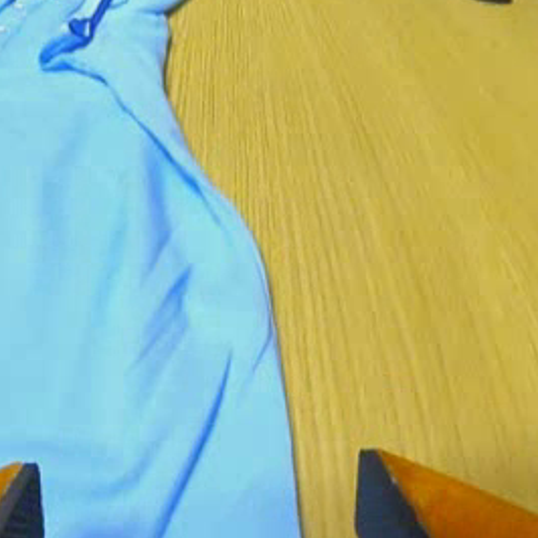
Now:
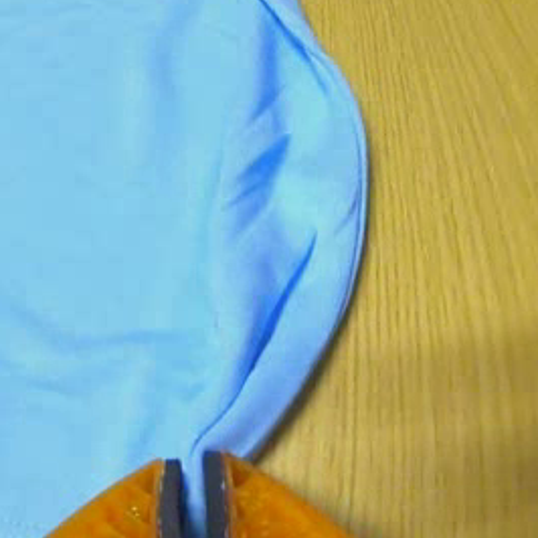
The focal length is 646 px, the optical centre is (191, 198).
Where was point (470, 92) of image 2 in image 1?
[329, 224]
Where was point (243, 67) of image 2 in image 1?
[128, 202]
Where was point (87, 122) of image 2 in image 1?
out of view
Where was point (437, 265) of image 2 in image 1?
[288, 389]
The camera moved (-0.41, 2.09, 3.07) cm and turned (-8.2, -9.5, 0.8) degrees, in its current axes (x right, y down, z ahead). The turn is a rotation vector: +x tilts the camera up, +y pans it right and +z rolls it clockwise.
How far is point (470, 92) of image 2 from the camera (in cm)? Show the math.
In image 1: (329, 224)
Lens distortion: too large to triangulate
Estimated depth ~ 24.4 cm
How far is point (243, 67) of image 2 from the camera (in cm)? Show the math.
In image 1: (128, 202)
Lens distortion: too large to triangulate
Estimated depth ~ 27.0 cm
